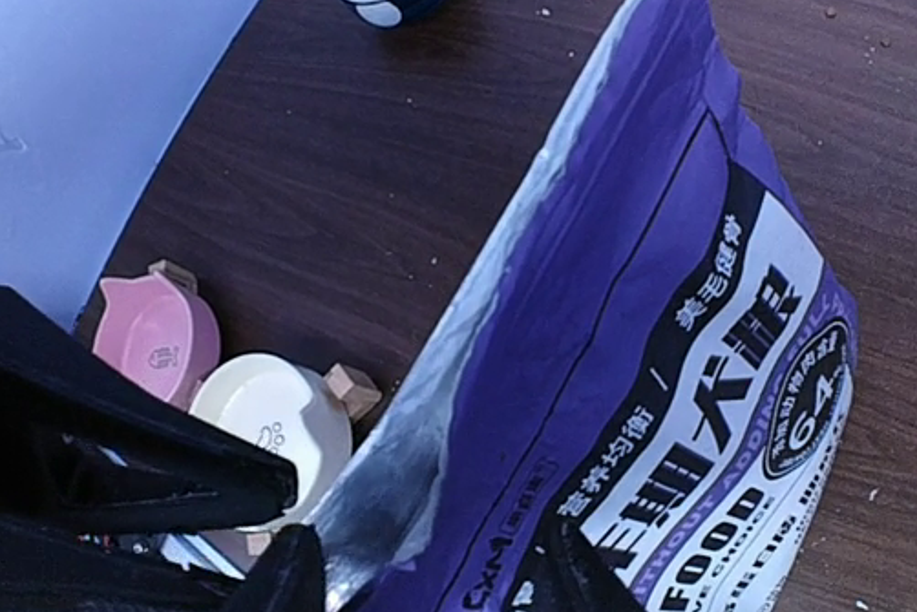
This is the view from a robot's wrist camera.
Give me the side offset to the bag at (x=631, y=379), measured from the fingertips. 4.9 centimeters to the right
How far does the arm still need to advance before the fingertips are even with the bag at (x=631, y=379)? 4.9 centimeters
